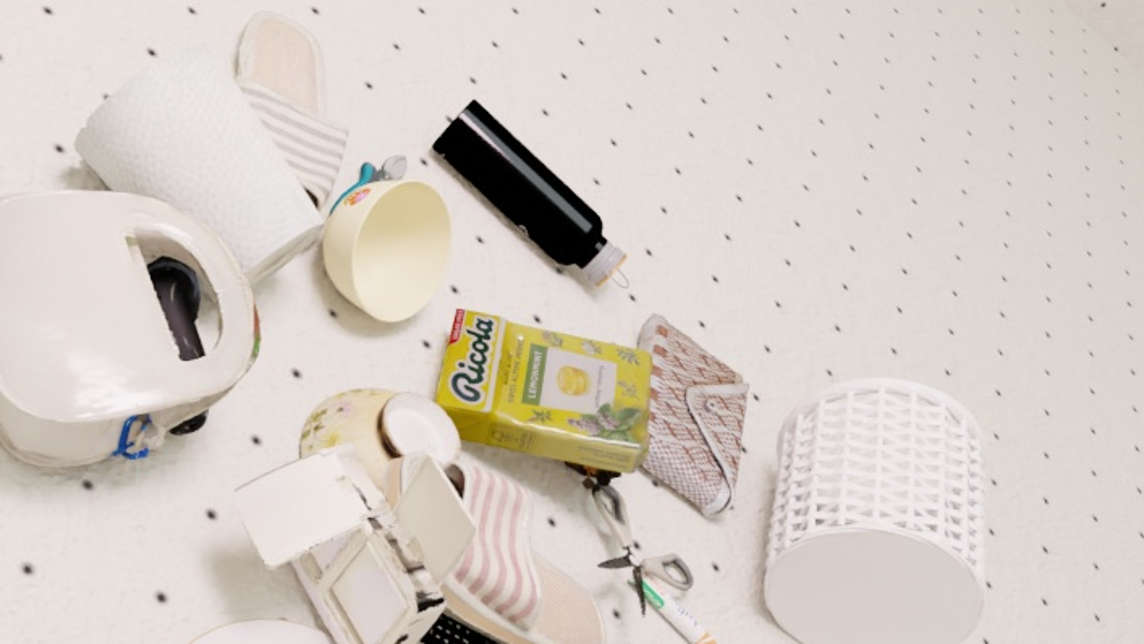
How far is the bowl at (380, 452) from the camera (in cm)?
114.6
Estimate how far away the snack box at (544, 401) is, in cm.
124.3
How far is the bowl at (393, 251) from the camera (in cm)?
123.8
